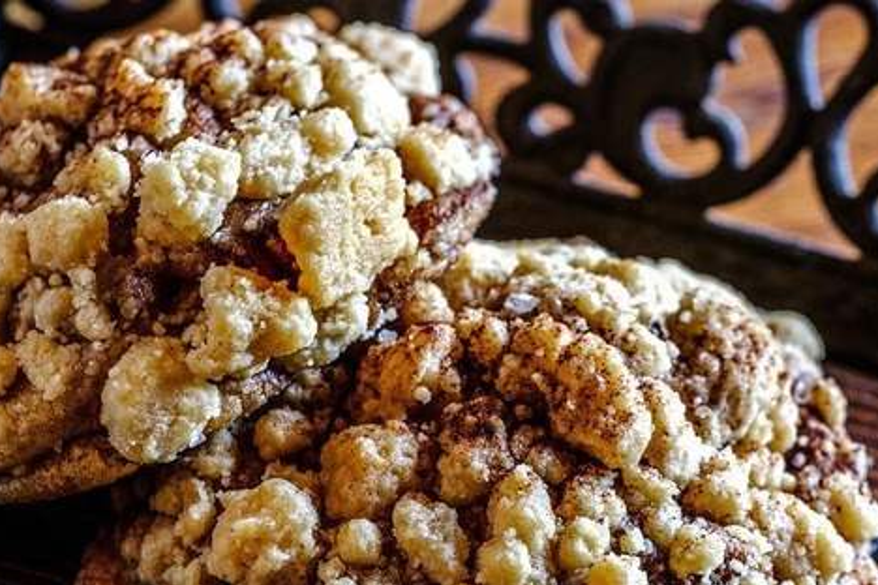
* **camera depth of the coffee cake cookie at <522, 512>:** 28.3 cm
